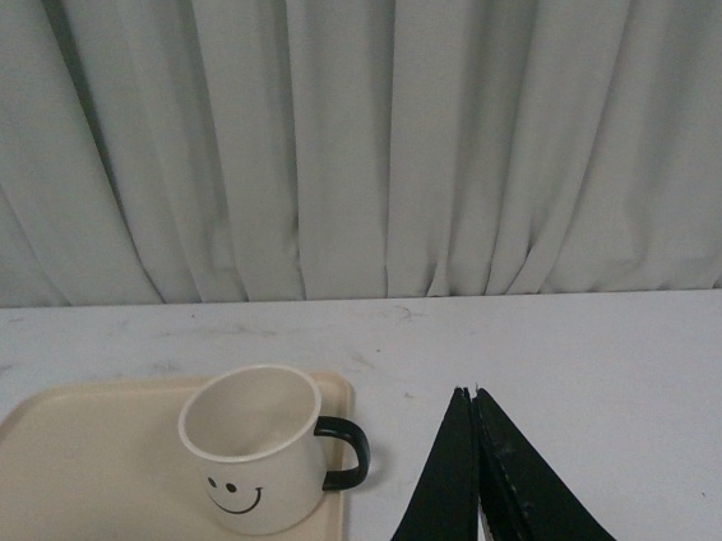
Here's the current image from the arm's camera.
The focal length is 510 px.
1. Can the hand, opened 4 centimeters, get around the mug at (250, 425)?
no
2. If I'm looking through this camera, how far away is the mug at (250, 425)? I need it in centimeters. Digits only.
41.1
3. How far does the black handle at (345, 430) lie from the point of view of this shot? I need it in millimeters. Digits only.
349
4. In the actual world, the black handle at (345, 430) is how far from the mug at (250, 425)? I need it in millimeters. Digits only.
106
